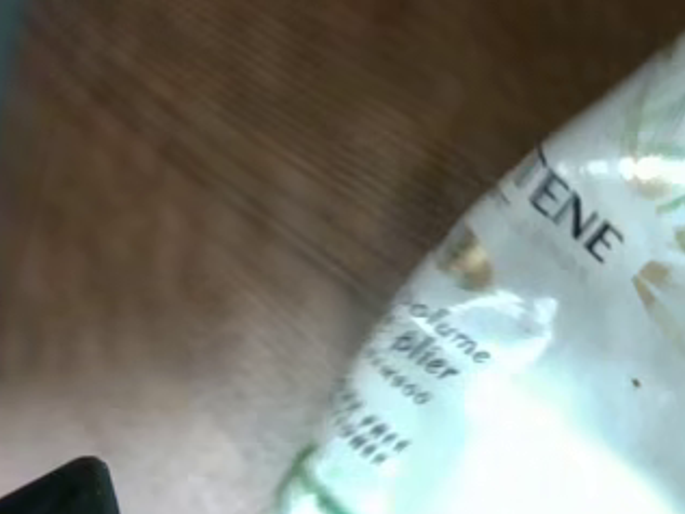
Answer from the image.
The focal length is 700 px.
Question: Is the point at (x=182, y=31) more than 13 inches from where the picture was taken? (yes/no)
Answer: no

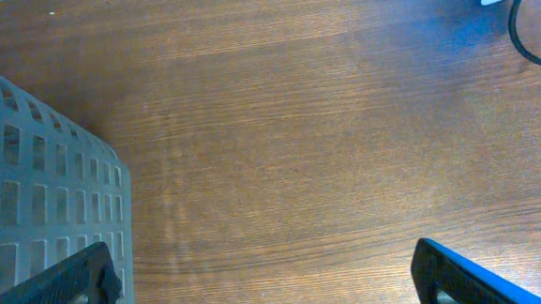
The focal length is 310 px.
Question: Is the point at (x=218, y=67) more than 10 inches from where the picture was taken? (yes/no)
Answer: yes

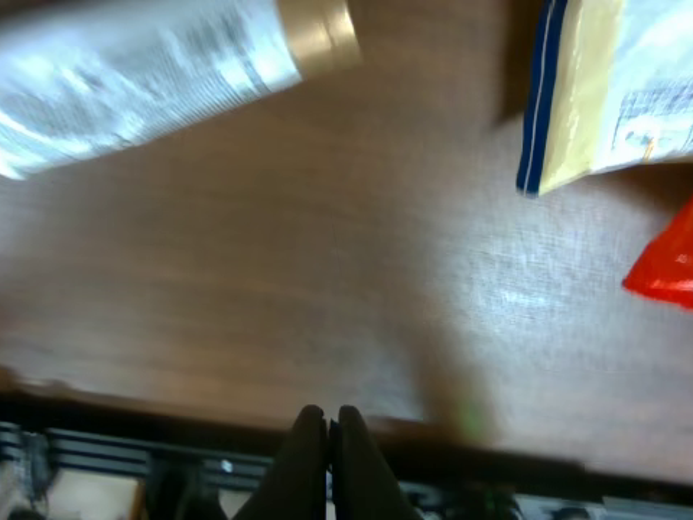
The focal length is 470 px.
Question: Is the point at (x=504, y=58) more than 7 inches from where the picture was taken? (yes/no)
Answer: yes

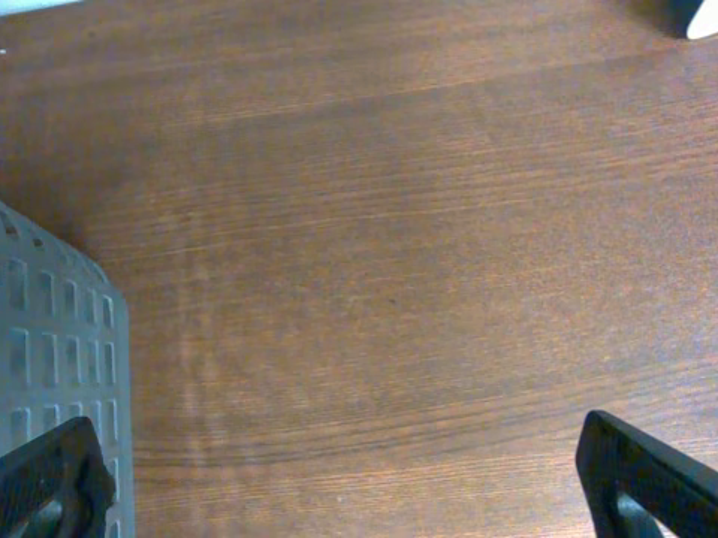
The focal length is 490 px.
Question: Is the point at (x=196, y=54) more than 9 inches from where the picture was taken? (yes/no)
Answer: yes

